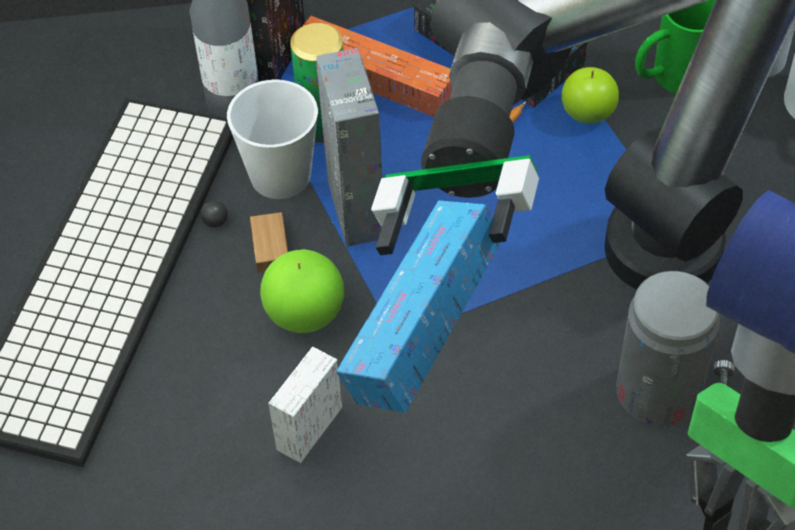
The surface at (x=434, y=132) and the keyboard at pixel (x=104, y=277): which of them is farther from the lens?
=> keyboard at pixel (x=104, y=277)
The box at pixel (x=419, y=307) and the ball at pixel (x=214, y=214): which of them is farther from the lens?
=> ball
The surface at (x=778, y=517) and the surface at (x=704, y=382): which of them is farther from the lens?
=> surface at (x=704, y=382)
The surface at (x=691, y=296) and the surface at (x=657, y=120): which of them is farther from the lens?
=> surface at (x=657, y=120)
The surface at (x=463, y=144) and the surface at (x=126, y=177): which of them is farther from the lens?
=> surface at (x=126, y=177)
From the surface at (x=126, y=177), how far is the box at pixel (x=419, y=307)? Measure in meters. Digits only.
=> 0.56
